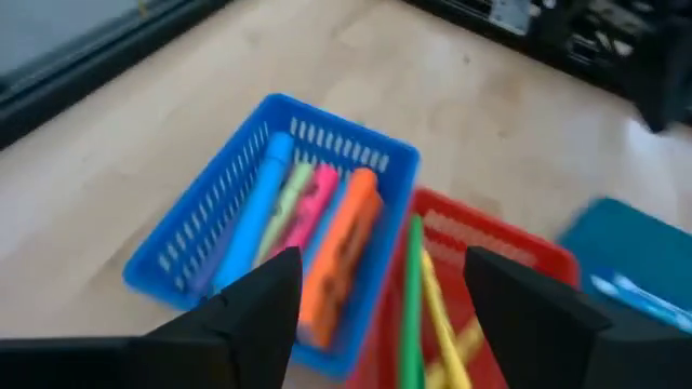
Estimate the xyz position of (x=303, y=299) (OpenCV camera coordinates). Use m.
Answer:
(-0.023, 0.051, 0.174)

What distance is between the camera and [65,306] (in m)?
0.186

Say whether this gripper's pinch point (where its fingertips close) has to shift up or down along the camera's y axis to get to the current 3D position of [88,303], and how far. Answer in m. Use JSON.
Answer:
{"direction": "down", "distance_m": 0.038}

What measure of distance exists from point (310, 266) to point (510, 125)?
0.278m

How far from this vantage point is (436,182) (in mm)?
293

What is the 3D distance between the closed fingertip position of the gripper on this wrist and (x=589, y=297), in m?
0.055

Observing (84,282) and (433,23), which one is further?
(433,23)

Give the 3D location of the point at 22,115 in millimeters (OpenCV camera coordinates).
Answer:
(-220, -56, 234)

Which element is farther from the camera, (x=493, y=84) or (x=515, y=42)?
(x=515, y=42)

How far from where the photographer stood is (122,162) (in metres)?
0.242

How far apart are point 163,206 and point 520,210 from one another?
0.276m

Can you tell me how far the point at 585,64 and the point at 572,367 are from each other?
0.499 metres

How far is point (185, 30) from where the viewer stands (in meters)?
0.335

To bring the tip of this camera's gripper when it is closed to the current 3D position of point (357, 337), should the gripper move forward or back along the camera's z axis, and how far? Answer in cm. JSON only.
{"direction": "forward", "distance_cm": 4.6}

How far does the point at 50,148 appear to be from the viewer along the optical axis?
0.236 m

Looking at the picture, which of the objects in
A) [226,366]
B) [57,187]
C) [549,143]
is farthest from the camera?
[549,143]

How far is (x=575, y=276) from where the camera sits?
203 mm

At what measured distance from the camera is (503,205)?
0.964 ft

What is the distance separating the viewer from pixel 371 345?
0.670 ft

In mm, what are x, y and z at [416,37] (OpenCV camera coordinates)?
(82, -194, 419)

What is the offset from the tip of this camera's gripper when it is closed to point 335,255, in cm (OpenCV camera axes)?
(-1.7, 1.2, 8.2)

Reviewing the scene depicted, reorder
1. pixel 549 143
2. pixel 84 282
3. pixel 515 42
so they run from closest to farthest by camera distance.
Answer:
pixel 84 282, pixel 549 143, pixel 515 42

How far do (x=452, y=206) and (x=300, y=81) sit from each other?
7.90 inches

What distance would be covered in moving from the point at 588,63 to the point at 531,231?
296 mm

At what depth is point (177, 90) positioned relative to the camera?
29.2cm

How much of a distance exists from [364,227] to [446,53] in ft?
0.960
